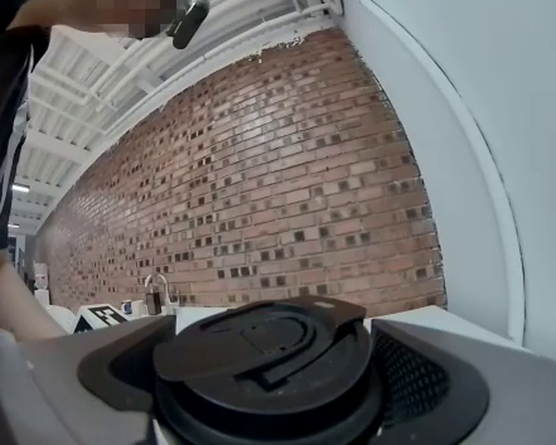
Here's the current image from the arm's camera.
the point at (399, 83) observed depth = 24 in
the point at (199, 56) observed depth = 55 in
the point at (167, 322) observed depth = 3 in
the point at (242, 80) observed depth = 43 in
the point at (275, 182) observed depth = 35 in
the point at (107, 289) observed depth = 50 in
